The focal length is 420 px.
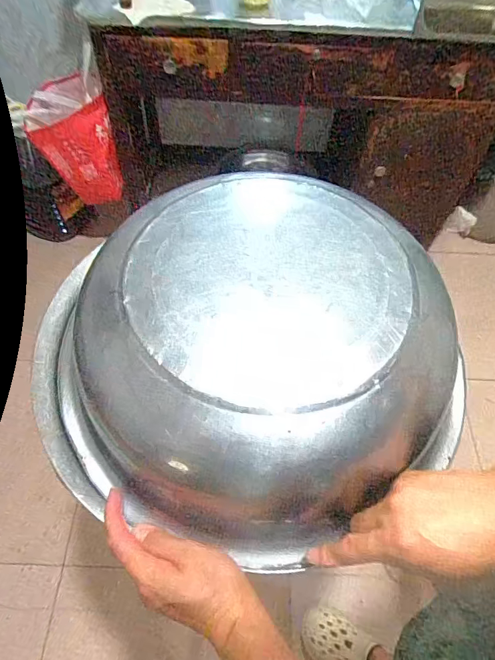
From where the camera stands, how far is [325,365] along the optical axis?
13.29 inches

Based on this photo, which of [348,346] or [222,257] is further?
[222,257]

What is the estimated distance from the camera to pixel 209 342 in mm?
347

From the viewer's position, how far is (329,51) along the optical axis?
1.14 meters

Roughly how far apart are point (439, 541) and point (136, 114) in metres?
1.53

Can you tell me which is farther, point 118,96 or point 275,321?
point 118,96

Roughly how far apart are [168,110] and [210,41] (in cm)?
35.0

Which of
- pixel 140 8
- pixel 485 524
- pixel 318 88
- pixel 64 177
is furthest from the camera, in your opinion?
pixel 64 177

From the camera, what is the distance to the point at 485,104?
126.4cm

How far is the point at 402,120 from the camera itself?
135.0 cm

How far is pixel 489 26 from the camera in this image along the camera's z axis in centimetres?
106.6

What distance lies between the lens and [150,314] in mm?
357

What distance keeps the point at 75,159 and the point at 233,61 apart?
58.1 cm

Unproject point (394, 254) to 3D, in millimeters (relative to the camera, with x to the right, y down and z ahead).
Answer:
(140, -72, 399)

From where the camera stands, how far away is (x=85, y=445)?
16.37 inches

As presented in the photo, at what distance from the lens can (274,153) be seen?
1.69 meters

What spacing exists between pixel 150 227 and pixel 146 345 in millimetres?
134

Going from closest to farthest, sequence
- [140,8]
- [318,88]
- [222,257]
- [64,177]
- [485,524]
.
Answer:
[485,524], [222,257], [140,8], [318,88], [64,177]

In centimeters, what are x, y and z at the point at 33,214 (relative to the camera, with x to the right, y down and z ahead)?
(-83.4, -44.9, 162.7)

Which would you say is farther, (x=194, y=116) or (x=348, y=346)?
(x=194, y=116)

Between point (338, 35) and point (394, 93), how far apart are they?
0.877 feet

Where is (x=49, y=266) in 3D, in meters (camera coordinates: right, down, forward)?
(-0.841, -0.271, 1.775)

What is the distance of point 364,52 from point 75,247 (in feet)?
4.30
